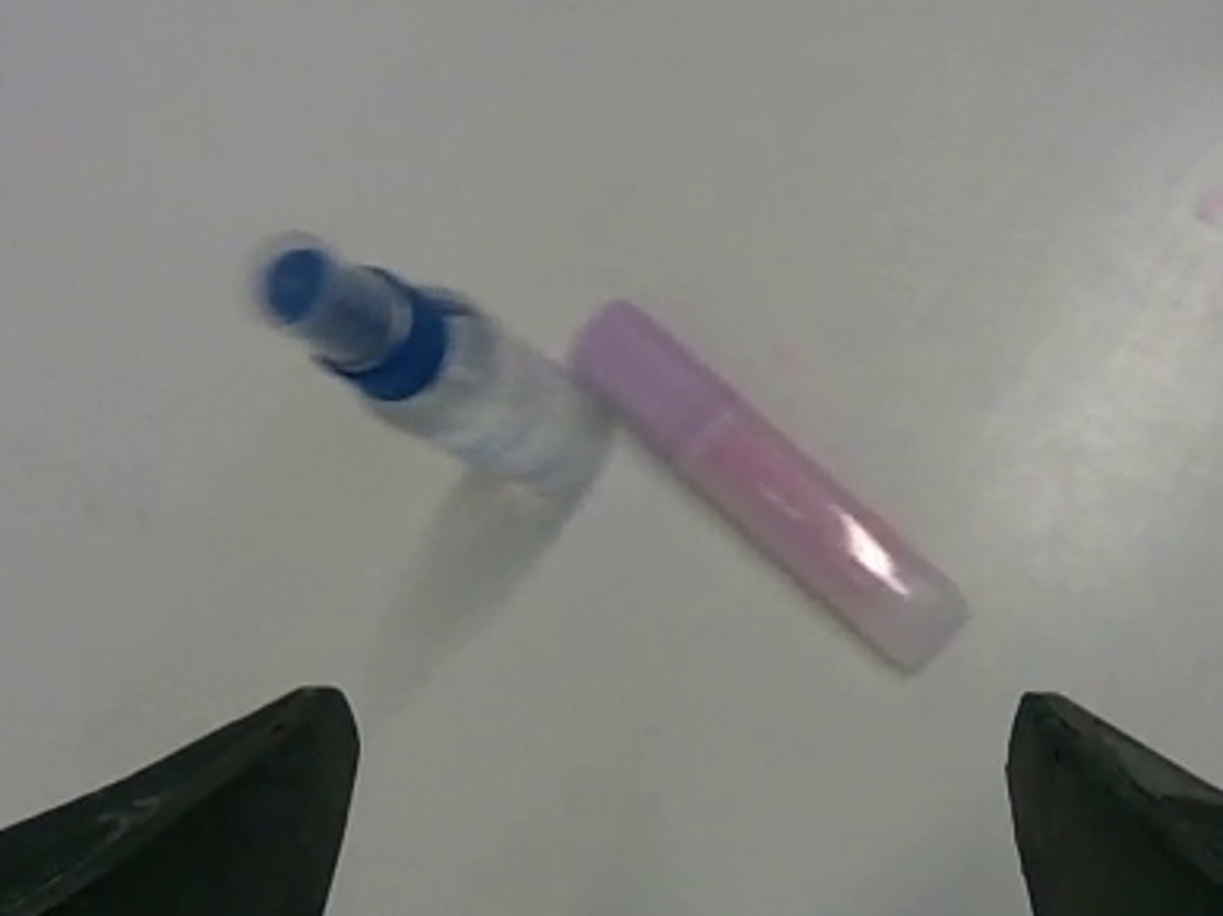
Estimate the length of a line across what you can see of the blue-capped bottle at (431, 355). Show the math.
True size ≈ 2.9 cm
Edges: (395, 425), (462, 297)
Size in pixels = √((462 − 395)² + (425 − 297)²) = 144 px
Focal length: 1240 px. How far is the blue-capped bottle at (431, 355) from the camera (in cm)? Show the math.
Distance = focal length × true size / size in pixels = 1240 × 2.9 / 144 = 25.0 cm
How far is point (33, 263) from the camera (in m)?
0.369
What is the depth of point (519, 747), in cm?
32.0
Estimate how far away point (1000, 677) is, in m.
0.294
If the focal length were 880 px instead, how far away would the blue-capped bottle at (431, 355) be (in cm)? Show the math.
Distance = focal length × true size / size in pixels = 880 × 2.9 / 144 = 17.7 cm
